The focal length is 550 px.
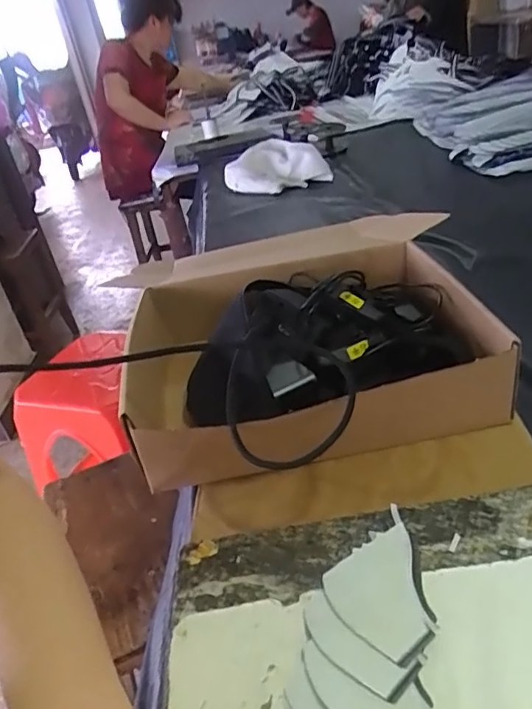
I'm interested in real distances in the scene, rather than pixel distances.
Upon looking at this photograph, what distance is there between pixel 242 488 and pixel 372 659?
0.190m

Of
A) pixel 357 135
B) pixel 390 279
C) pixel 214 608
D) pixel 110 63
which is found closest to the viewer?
pixel 214 608

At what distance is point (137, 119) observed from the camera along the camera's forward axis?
83.93 inches

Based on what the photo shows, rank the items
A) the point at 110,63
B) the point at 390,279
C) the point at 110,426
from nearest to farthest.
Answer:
the point at 390,279
the point at 110,426
the point at 110,63

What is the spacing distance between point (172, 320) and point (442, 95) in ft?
4.117

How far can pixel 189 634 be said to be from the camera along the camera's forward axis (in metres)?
0.337

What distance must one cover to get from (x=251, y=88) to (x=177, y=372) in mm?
1780

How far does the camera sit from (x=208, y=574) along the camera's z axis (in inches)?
14.64

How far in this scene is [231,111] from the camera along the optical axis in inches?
84.15

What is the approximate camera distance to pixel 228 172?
4.280ft

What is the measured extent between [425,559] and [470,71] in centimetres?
145.5

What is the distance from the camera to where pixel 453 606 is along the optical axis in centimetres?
32.2

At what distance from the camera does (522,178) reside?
45.87 inches

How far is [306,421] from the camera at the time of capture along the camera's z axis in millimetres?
428

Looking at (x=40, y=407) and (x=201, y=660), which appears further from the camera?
(x=40, y=407)

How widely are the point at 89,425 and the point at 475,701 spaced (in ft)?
3.041

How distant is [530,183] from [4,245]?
5.943 feet

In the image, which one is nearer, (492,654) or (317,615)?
(492,654)

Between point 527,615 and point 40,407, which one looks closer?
point 527,615

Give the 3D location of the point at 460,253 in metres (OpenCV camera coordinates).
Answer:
(0.298, -0.155, 0.837)

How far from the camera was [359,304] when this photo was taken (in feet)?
1.878

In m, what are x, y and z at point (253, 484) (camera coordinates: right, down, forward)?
(-0.011, 0.110, 0.464)

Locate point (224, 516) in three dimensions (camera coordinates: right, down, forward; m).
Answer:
(-0.034, 0.131, 0.444)
